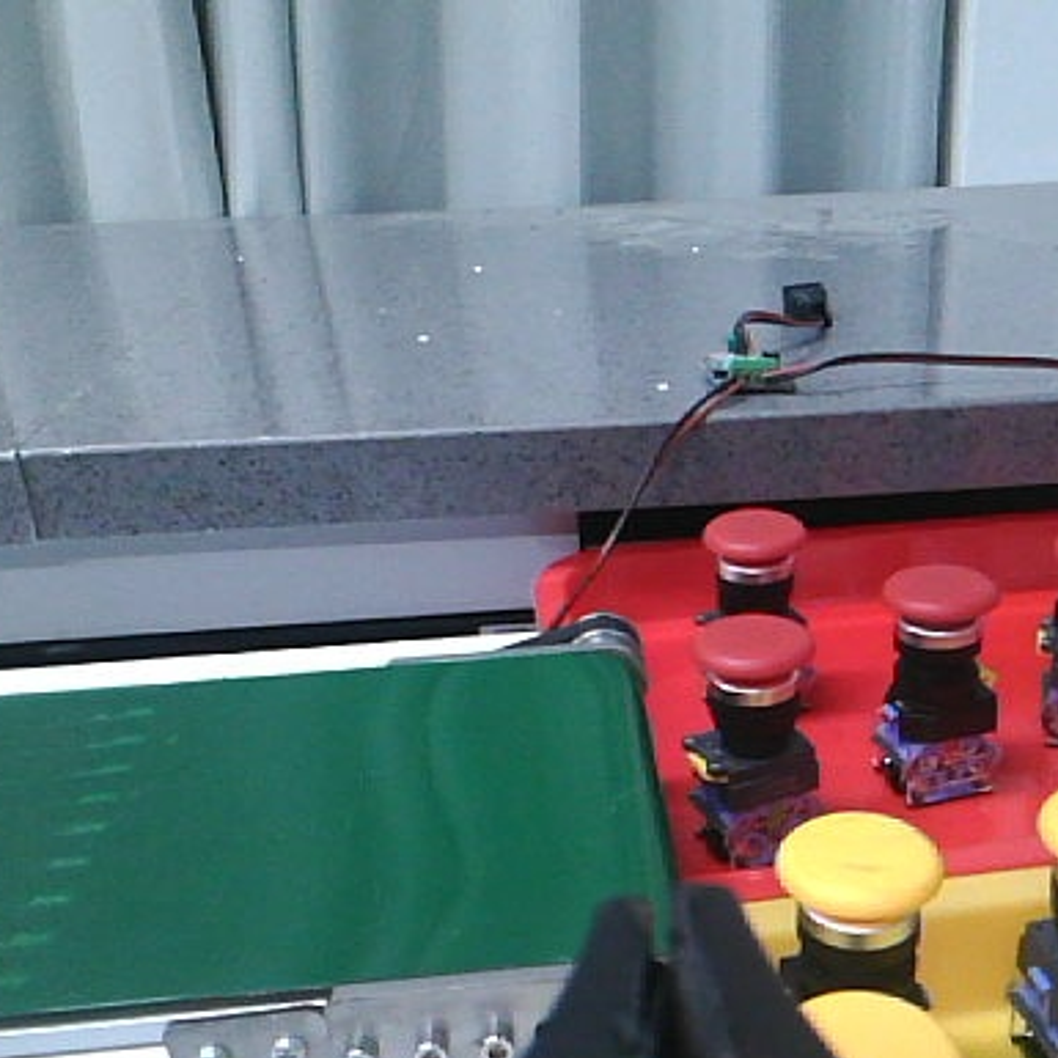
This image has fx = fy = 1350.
### In this image, is the yellow button at (x=861, y=867) narrower than 70 millimetres?
yes

### Report the depth value at the red button at (x=941, y=597).
434 millimetres

